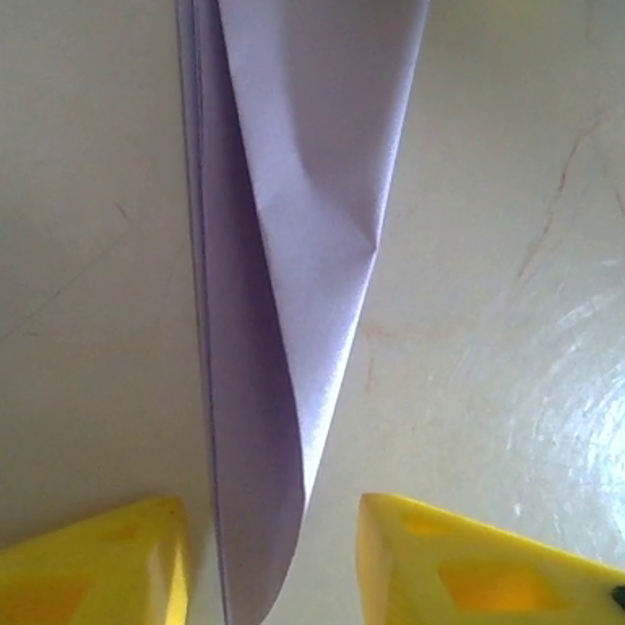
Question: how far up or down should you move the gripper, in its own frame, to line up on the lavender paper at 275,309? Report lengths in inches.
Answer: up 1.0

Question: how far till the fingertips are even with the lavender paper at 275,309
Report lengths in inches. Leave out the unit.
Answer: 0.8

